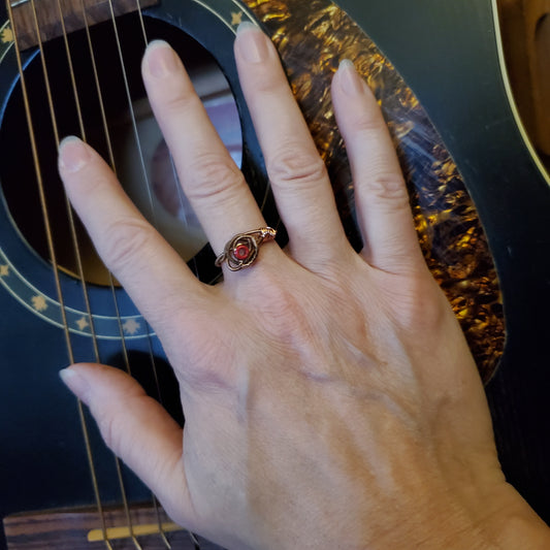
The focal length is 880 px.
What's the depth of the guitar string wire ring at <245, 248> in this frame in millimetres?
Answer:
286
Estimate the physical length of the guitar string wire ring at <245, 248> from the picture. Answer in millimetres.
Answer:
22
